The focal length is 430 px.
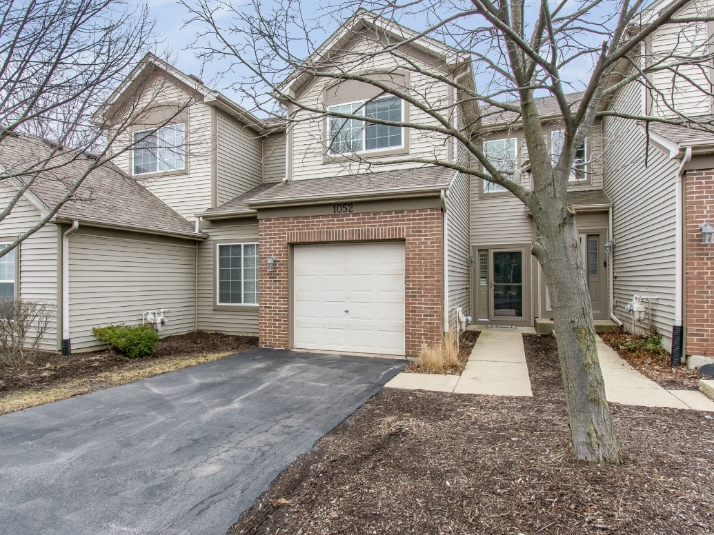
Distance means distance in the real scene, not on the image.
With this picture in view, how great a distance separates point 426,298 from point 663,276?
428 centimetres

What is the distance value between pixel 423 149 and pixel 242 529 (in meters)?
8.34

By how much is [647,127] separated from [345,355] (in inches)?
245

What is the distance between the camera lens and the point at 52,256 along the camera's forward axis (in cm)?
846

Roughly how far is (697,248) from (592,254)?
5092 mm

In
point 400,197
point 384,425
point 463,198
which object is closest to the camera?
point 384,425

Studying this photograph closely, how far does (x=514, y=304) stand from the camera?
1267cm

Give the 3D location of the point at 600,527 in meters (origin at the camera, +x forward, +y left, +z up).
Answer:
(2.57, -1.43, -1.53)

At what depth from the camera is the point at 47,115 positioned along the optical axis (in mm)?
6731

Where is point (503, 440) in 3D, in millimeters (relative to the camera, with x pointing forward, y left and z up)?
(3958, -1334, -1582)

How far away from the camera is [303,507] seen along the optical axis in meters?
2.97

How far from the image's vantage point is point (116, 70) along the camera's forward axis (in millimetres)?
6855

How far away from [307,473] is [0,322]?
7268mm

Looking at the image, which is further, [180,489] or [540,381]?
[540,381]

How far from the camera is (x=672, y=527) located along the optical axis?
8.42 ft

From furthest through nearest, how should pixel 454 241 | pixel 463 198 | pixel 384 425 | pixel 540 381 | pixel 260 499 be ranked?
pixel 463 198 → pixel 454 241 → pixel 540 381 → pixel 384 425 → pixel 260 499

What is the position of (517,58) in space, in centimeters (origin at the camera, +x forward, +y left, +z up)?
(359, -133, 174)

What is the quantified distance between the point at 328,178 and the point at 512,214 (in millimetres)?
5941

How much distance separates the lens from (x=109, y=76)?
6.81m

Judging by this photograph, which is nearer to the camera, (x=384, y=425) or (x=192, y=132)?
(x=384, y=425)

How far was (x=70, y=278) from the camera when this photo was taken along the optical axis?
8.40 m

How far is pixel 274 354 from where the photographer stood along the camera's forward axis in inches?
336

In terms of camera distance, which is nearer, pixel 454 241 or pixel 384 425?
pixel 384 425
